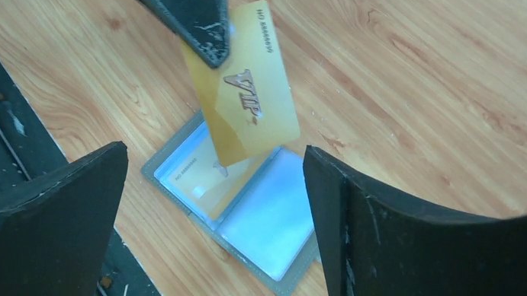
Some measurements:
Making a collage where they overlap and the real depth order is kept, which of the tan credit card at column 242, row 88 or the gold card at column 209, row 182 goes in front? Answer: The tan credit card
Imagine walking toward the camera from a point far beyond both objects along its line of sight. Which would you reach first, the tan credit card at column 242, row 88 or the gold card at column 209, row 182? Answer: The gold card
